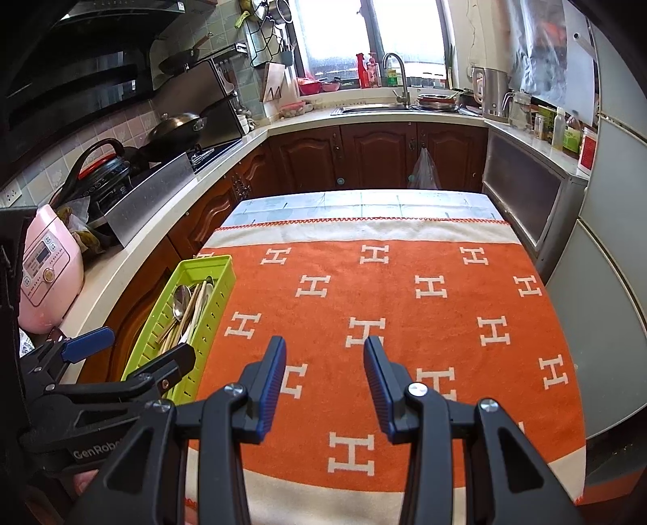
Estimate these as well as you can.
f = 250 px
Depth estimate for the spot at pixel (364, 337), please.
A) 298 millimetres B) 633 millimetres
A
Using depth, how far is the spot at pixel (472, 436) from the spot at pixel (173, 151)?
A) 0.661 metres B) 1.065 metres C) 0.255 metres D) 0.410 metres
B
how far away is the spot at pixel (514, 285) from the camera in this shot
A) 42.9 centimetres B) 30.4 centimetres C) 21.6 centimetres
B
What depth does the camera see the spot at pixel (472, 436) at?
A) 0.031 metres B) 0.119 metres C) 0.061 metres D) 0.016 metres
C
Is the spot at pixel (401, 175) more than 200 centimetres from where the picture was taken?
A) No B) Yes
A
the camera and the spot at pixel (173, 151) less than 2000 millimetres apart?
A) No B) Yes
B
